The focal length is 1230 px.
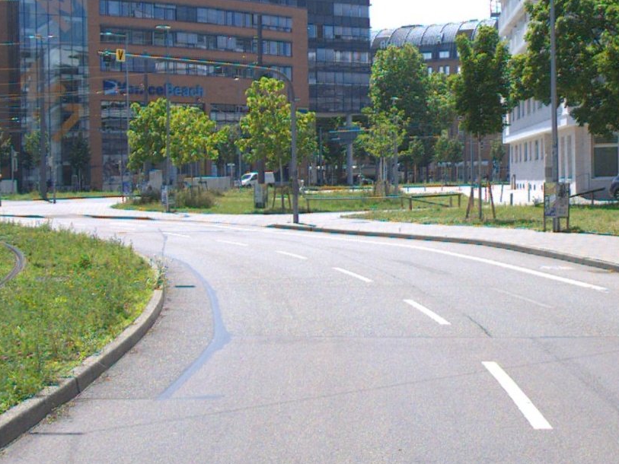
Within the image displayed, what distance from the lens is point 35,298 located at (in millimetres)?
13961

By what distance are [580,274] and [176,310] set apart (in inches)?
353

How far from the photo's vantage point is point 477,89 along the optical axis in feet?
129

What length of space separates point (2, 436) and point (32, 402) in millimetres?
787

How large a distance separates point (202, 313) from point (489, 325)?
11.4 ft

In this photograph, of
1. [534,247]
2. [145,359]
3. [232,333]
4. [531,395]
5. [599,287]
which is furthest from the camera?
[534,247]

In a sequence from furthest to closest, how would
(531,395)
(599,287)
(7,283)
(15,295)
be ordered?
1. (599,287)
2. (7,283)
3. (15,295)
4. (531,395)

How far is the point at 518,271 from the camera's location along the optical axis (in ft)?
73.2

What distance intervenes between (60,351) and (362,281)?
32.8 ft

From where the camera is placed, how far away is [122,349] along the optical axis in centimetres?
1099

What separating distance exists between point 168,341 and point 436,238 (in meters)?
21.8

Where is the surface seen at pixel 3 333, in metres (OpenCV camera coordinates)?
(-2.71, 0.86, 11.21)

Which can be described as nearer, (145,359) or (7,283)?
(145,359)

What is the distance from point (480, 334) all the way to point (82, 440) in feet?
20.6

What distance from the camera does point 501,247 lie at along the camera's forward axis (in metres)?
29.0

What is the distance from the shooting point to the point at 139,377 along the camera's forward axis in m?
9.73

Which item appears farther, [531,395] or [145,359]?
[145,359]

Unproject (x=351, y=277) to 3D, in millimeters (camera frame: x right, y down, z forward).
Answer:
(705, 709, 20419)

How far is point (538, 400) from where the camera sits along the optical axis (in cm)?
876

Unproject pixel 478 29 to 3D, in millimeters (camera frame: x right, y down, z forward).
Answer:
(5504, -6293, 39590)

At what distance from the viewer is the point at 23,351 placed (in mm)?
10075

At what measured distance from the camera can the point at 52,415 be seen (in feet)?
26.5

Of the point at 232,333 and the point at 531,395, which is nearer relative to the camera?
the point at 531,395
